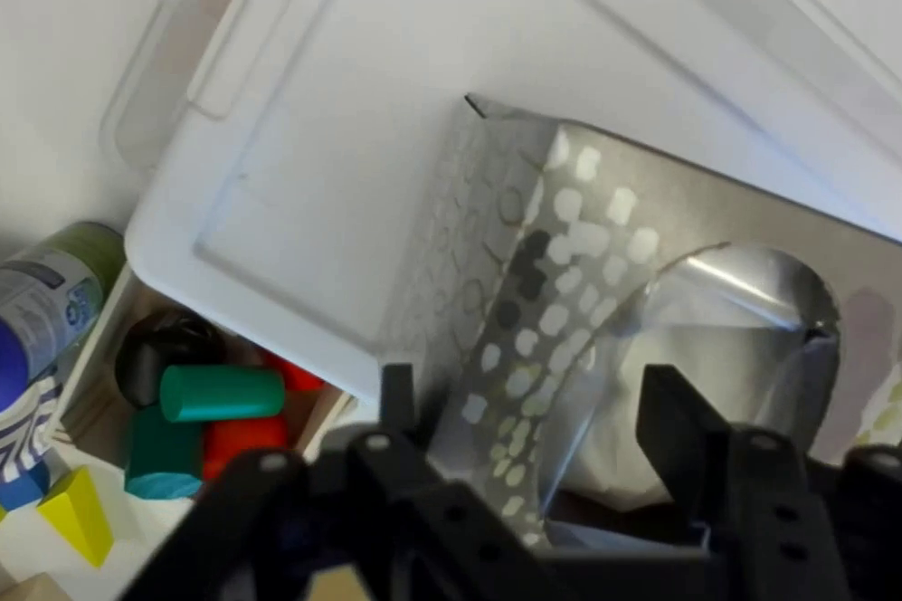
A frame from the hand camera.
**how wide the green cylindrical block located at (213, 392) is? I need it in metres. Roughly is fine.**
I'd say 0.03 m.

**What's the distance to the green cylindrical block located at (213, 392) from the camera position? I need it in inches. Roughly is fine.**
14 in or so.

